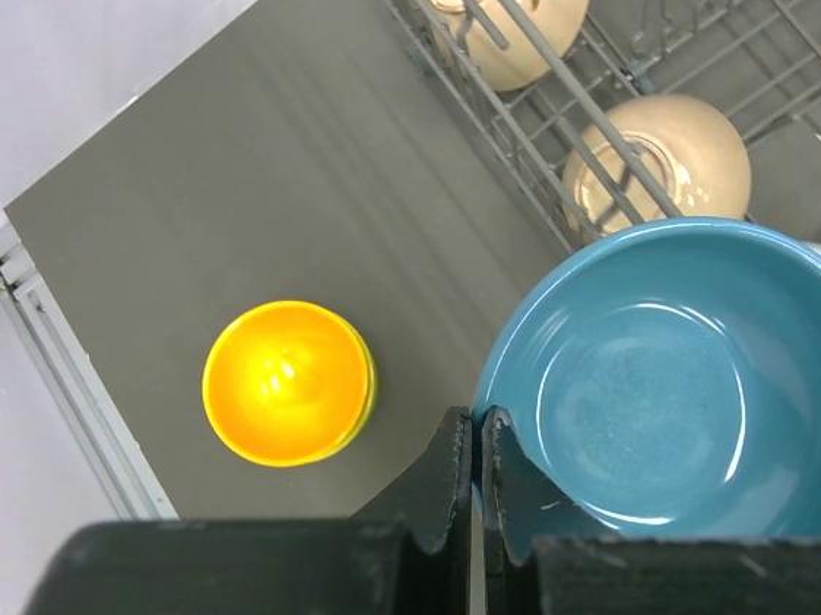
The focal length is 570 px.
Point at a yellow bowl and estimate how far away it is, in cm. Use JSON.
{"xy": [289, 373], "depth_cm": 41.2}
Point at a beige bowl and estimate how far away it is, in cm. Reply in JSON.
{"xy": [690, 146], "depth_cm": 31.6}
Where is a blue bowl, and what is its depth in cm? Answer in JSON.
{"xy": [696, 377], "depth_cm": 18.2}
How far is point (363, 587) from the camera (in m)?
0.033
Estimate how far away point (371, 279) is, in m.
0.464
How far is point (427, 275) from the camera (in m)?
0.457
